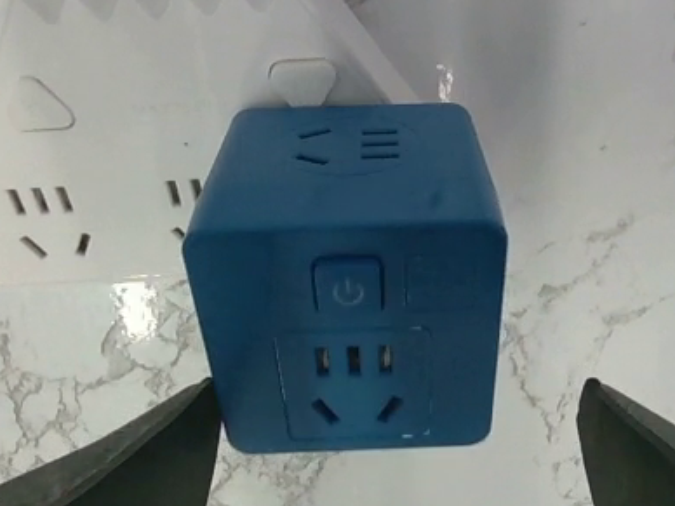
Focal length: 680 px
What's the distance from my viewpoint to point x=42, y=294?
The camera is 23.9 cm from point x=42, y=294.

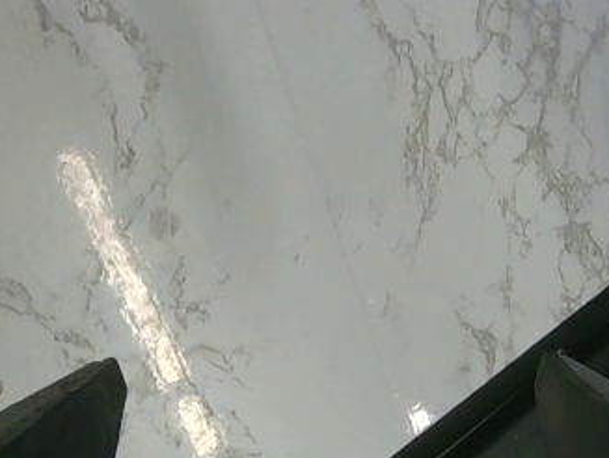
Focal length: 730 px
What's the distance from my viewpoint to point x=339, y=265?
The camera is 35.6 cm from point x=339, y=265.

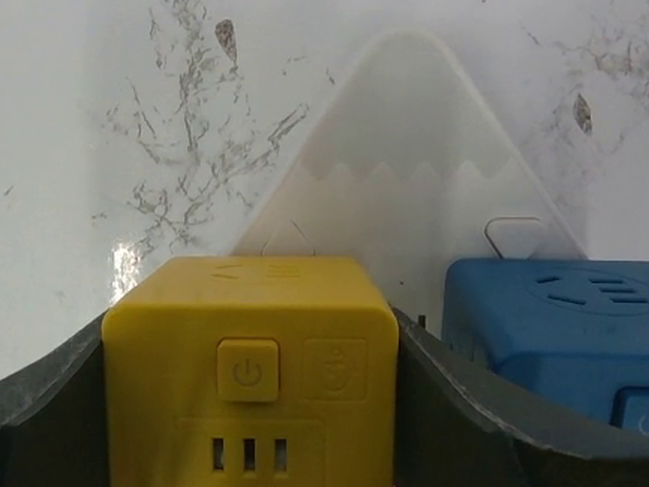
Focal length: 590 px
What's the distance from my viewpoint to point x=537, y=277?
The camera is 18.8 cm from point x=537, y=277.

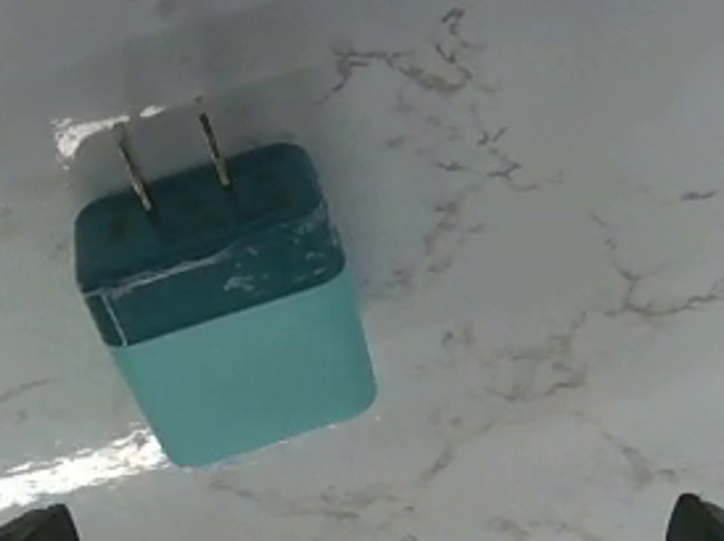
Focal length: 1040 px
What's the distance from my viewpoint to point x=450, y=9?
The camera is 17.7 cm from point x=450, y=9.

